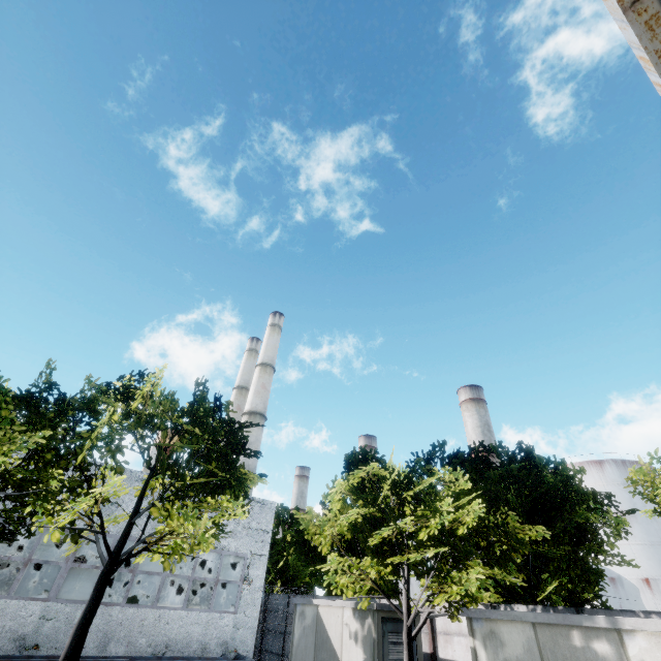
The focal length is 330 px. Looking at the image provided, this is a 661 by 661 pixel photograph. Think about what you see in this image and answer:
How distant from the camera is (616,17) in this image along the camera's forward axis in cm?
499

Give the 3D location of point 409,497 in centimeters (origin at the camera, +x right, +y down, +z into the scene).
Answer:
(238, 503, 997)

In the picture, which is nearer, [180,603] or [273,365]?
[180,603]

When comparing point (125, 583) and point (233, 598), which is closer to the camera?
point (233, 598)

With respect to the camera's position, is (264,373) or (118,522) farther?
(264,373)

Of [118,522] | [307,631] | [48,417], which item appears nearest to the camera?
[48,417]

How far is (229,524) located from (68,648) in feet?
31.4

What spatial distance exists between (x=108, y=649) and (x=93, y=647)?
1.95 ft

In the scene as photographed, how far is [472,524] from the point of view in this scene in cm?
956

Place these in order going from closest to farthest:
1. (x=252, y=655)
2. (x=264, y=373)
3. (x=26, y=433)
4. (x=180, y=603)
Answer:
(x=26, y=433), (x=252, y=655), (x=180, y=603), (x=264, y=373)

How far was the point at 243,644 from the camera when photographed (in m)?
16.0

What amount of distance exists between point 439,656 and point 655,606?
281ft

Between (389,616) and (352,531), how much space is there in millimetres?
4108

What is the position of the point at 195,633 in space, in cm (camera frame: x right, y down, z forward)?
(-618, 1391, 1516)

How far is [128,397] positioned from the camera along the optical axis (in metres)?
12.1

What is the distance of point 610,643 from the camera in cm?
653

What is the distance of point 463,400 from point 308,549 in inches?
2269

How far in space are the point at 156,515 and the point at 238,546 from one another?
888 cm

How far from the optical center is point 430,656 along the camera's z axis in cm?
1264

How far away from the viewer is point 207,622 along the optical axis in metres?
15.6

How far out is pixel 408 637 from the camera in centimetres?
929

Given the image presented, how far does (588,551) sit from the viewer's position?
472 inches

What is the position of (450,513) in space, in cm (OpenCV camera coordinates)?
(363, 553, 998)
